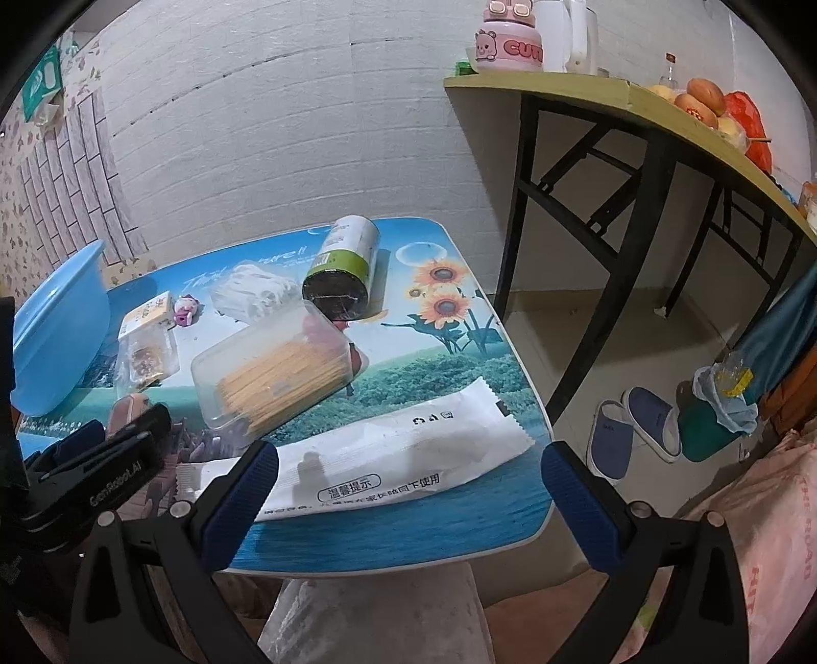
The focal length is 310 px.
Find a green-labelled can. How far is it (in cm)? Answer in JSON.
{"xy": [342, 271], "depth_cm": 19.7}
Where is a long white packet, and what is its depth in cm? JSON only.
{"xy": [378, 460], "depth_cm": 13.8}
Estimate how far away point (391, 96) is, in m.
0.533
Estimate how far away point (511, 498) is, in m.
0.133
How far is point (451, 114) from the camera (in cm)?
57.7
